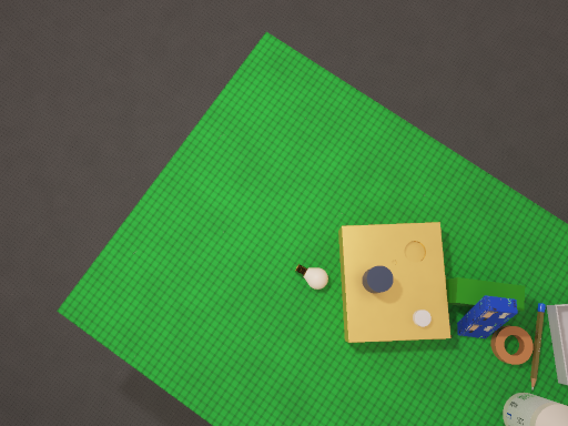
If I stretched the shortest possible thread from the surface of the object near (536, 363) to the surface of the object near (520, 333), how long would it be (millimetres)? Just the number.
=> 7
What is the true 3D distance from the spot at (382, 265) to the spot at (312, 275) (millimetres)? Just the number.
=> 110
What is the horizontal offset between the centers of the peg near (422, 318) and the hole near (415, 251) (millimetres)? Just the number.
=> 101
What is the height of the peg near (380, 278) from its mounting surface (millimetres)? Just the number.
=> 48
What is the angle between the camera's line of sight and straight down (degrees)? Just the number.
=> 10
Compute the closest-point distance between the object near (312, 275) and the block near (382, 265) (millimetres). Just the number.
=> 23
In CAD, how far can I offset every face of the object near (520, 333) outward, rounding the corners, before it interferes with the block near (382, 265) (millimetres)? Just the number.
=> 80
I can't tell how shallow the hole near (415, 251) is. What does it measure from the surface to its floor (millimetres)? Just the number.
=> 8
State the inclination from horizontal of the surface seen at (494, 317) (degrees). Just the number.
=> 70
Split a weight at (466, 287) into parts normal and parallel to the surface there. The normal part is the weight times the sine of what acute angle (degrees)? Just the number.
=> 90
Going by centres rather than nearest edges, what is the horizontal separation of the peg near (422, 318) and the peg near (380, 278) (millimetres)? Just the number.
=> 89
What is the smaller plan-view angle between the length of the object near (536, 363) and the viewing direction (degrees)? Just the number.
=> 10
